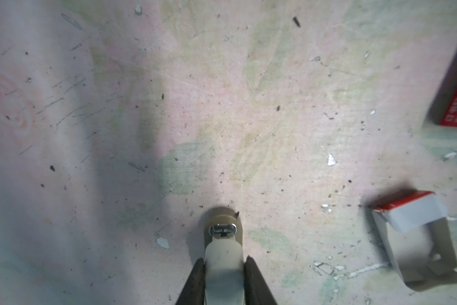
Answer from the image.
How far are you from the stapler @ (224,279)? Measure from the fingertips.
I'd put it at 1.1 cm.

